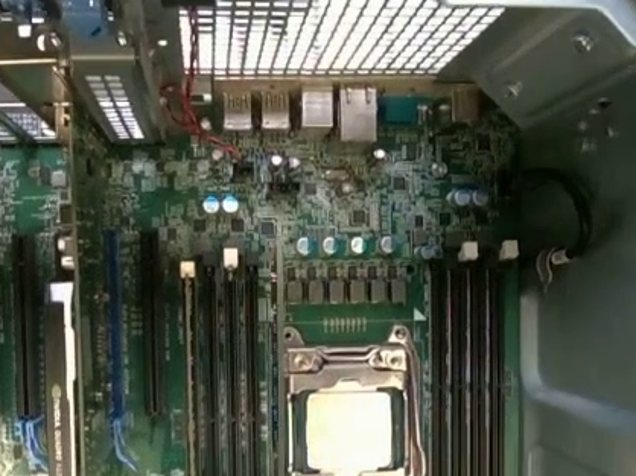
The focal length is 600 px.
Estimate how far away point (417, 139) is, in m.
0.30
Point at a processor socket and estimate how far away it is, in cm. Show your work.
Location: (356, 400)
Endpoints: (290, 420), (419, 414)
Size in the image = √((419 - 290)² + (420 - 414)²) = 129 px
Actual size ≈ 6.6 cm
Distance = focal length × actual size / size in the image = 600 × 6.6 / 129 = 30.7 cm
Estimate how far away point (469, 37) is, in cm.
22.1
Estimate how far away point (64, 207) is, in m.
0.23
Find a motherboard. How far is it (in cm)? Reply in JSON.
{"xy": [122, 332], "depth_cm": 29.6}
